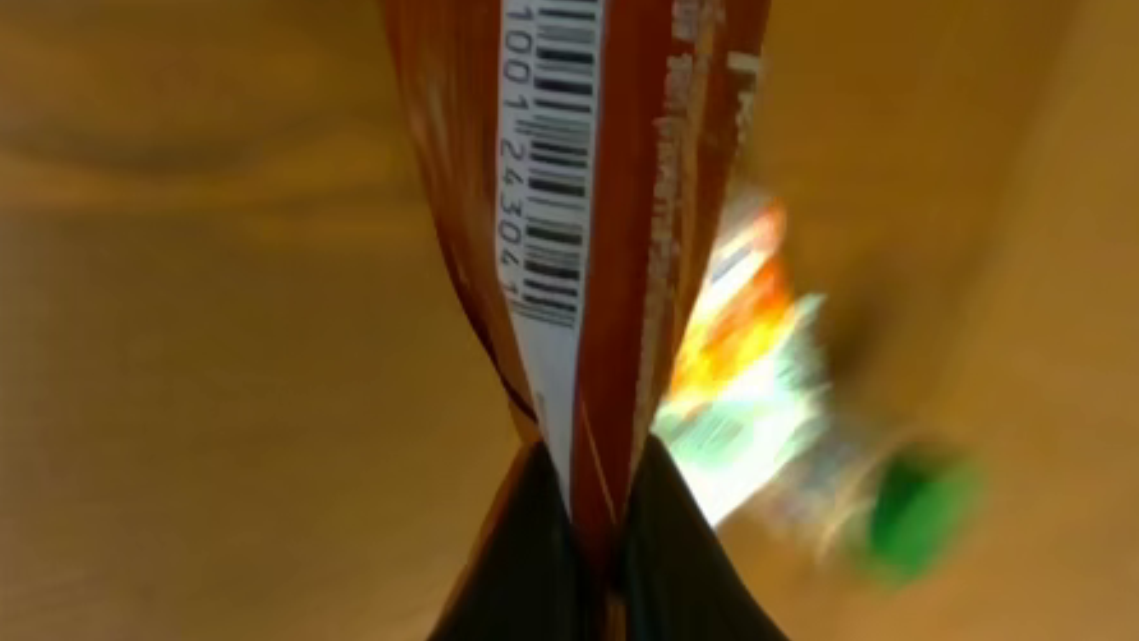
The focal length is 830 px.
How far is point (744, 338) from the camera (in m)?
0.346
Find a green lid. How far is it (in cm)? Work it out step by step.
Pixel: (900, 535)
Endpoints: (879, 571), (947, 454)
Size in the image = sqrt((947 - 879)**2 + (571 - 454)**2) = 135 px
Real size ~ 6.4 cm
Depth = focal length * real size / size in the image = 830 * 6.4 / 135 = 39.3 cm
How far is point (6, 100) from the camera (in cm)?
18.1
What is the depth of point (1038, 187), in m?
0.540
